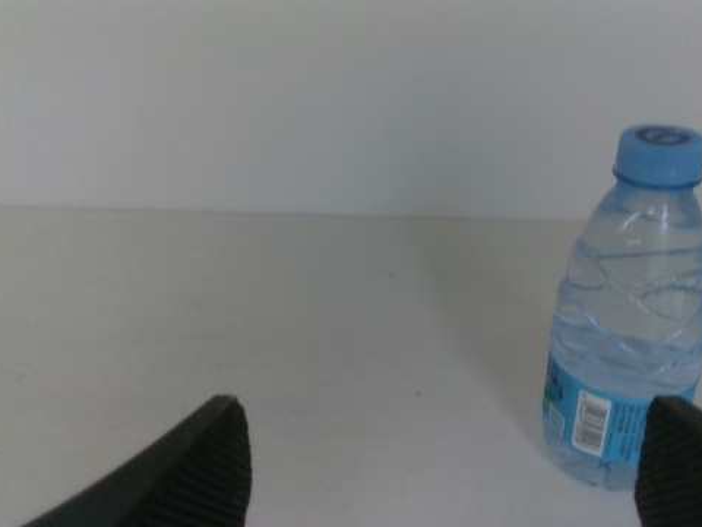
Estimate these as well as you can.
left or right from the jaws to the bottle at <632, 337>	right
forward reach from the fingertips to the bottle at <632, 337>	137 millimetres
